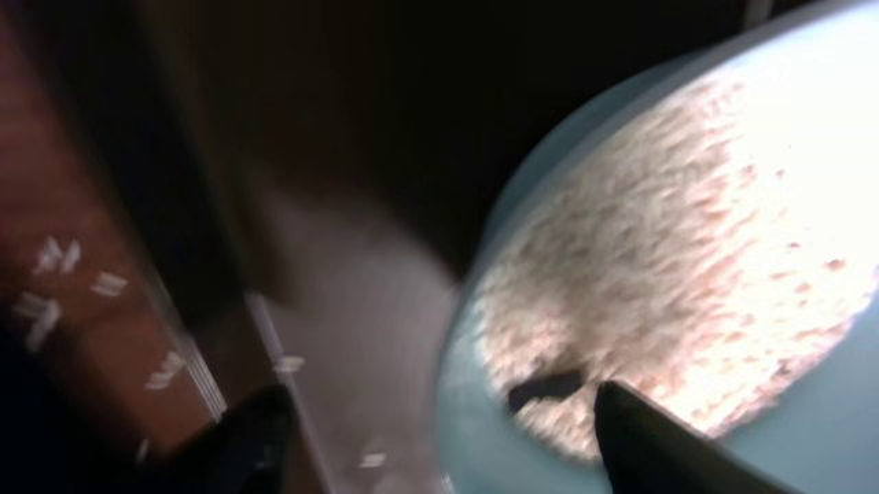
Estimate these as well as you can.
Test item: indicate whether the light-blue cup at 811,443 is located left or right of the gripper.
right

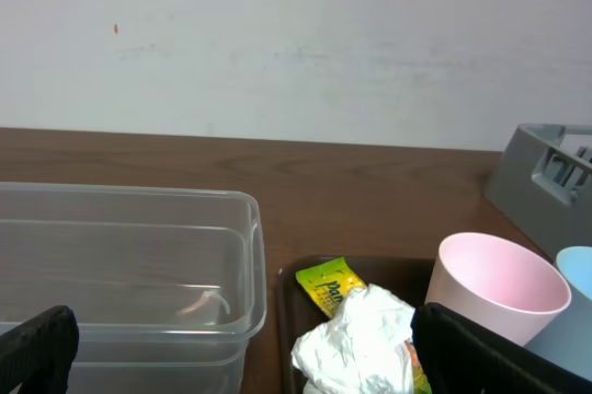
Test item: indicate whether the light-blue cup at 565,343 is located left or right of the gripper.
right

